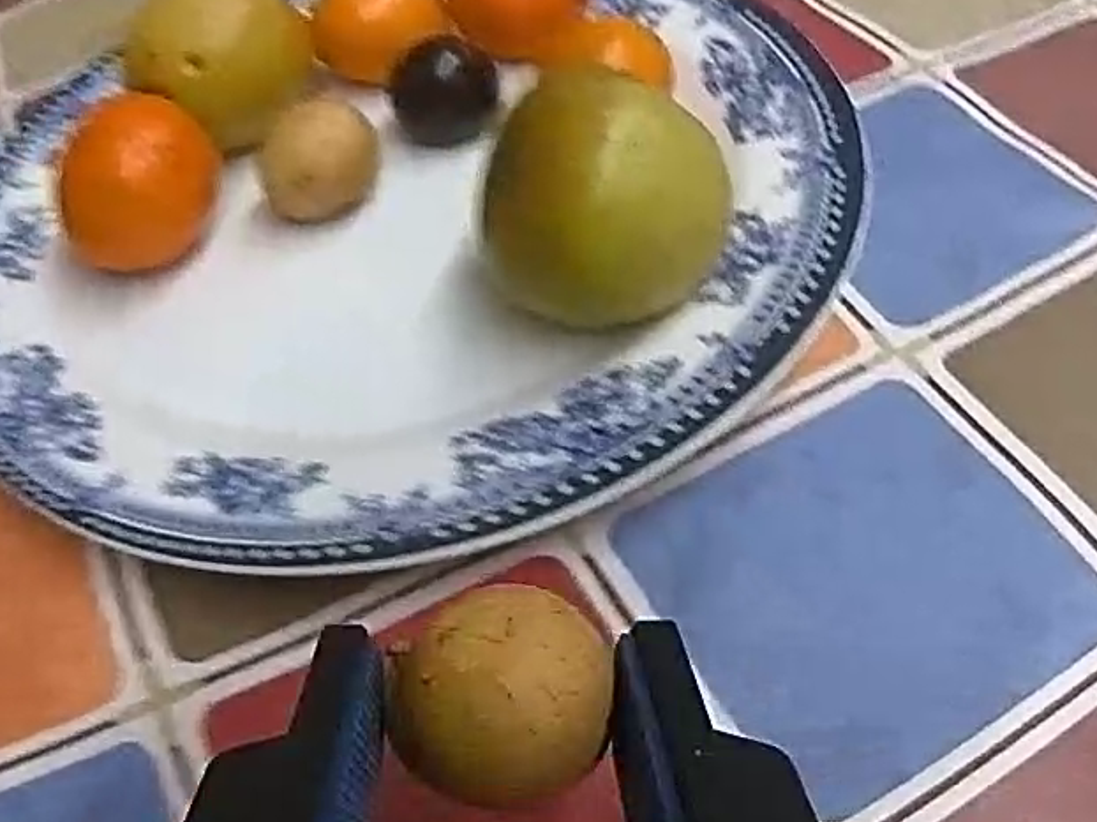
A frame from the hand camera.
Judged by actual dimensions rather than image size, the smaller of the tangerine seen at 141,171 and the round brown fruit seen at 503,688 is the round brown fruit.
direction to move the blue-patterned white plate seen at 307,394 to reach the round brown fruit seen at 503,688, left or right: right
toward the tangerine, the camera-relative depth direction for the round brown fruit seen at 503,688: farther
In terms of distance from the viewer, the round brown fruit seen at 503,688 is, compared with the blue-patterned white plate seen at 307,394, closer.
